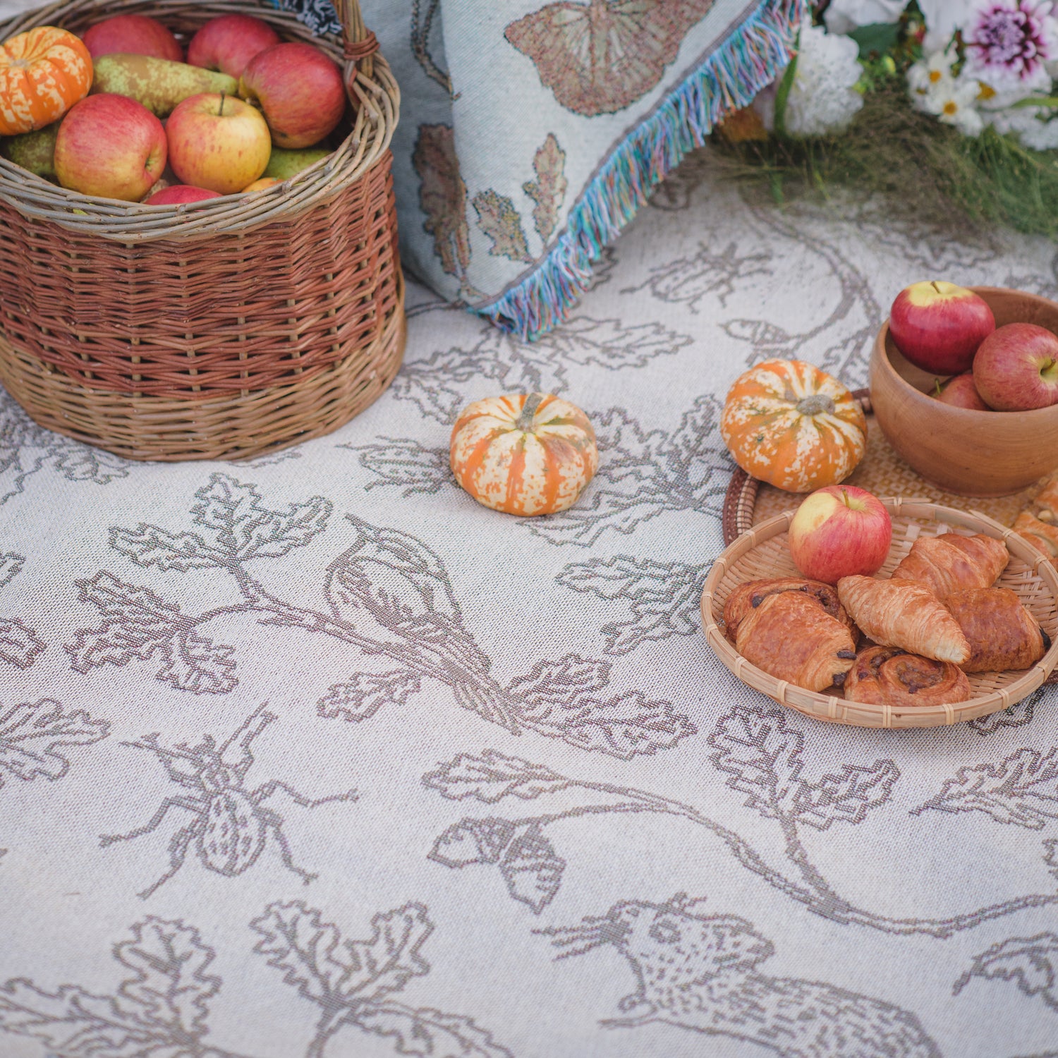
- Can I get the width of the orange and white gourd at (524, 453)? Report lengths in cm. Answer in a sentence.
- It's about 10.2 centimeters across.
- Need depth of the orange and white gourd at (524, 453) from the camera. Report lengths in cm. Tell me briefly.
- 114.1 centimeters from the camera.
- How long is the green pear at (156, 80), as best you can tell? Report lengths in cm. Tell me briefly.
- 10.1 centimeters end to end.
